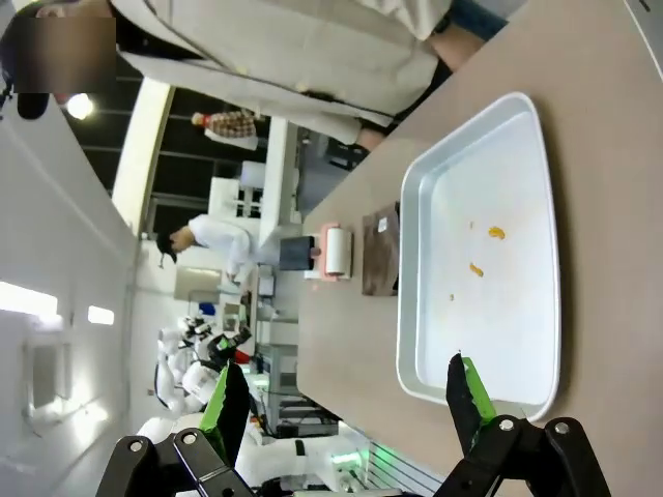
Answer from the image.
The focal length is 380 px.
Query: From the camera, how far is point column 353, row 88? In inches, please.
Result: 27.8 in
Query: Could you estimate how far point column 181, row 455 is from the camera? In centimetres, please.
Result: 8.7 cm
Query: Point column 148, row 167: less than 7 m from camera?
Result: Yes
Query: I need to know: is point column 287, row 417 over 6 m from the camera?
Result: No
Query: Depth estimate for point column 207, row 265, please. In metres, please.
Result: 5.815 m
